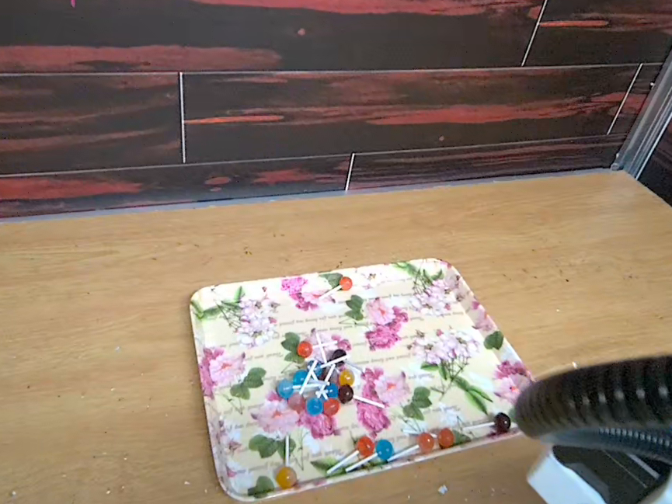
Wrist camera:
What is the true length of the flowered tray, not its size in pixels (millimeters)?
Answer:
294 mm
